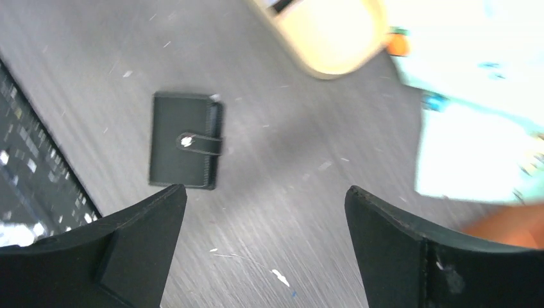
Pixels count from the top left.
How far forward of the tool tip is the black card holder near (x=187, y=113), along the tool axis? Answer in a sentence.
The fingertips would draw level with the black card holder near (x=187, y=113) after a forward move of 15.0cm.
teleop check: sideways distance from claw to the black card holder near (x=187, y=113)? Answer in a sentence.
The left/right displacement of the black card holder near (x=187, y=113) relative to the tool tip is 8.5cm to the left.
